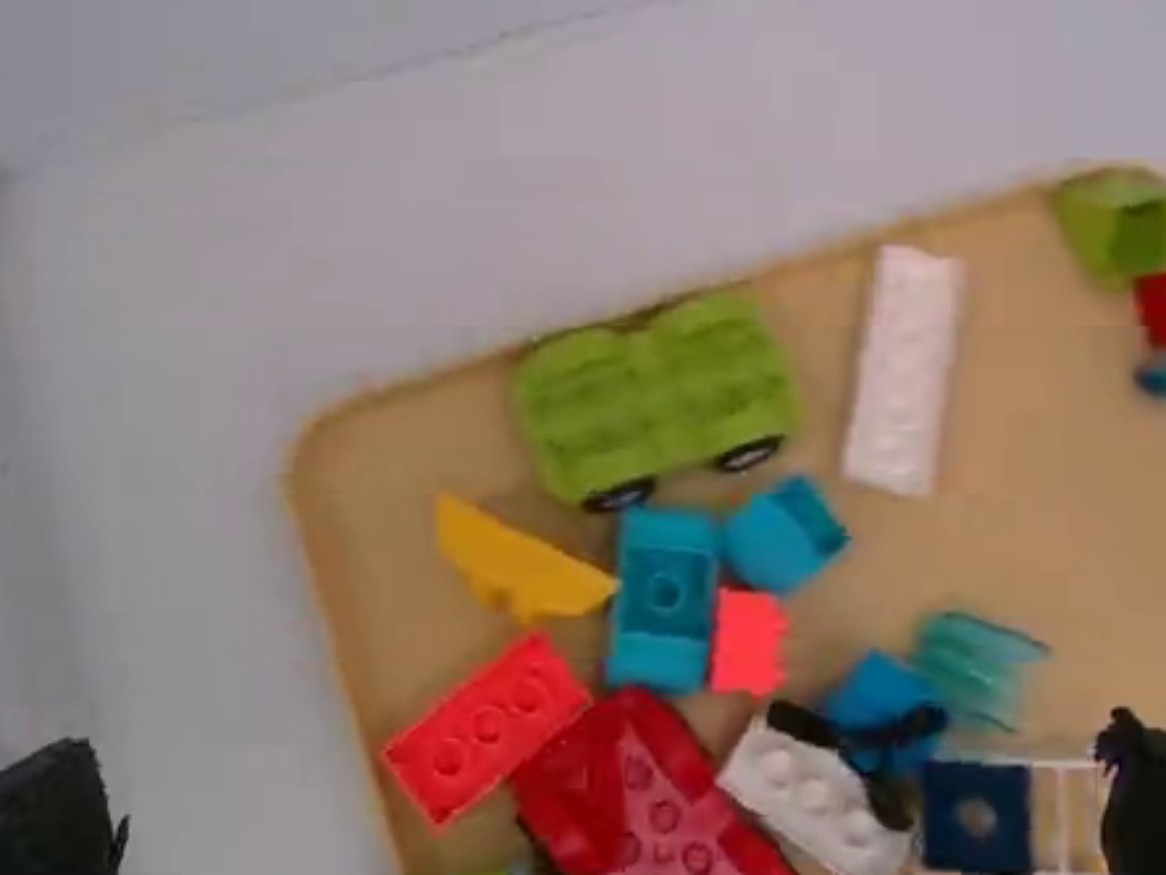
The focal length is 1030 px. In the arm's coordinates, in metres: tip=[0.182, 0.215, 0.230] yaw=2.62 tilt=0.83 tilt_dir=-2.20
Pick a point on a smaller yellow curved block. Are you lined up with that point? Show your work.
Smaller yellow curved block: pixel (526, 579)
Where the gripper would land if lowered straight down: (526, 804)
Error right in the picture: about -0.002 m
Error up in the picture: about 0.068 m
Picture right, in the arm's axes = (cos(yaw), sin(yaw)) = (cos(2.62), sin(2.62)) = (-0.867, 0.498)
Picture up, in the arm's axes = (-sin(yaw), cos(yaw)) = (-0.498, -0.867)
Move = error right * picture right + error up * picture up = -0.002 * (-0.867, 0.498) + 0.068 * (-0.498, -0.867) = (-0.032, -0.060) m
New position = tip + move = (0.182, 0.215) + (-0.032, -0.060) = (0.150, 0.155) m
Length of the move = sqrt((-0.032)^2 + (-0.060)^2) = 0.068 m
Lined up (within 0.02 m)? 0.068 >= 0.02, so no
